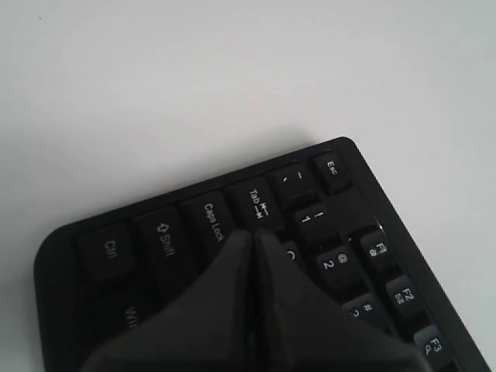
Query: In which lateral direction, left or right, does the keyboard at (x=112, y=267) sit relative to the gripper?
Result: left
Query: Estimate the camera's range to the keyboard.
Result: 13.3cm
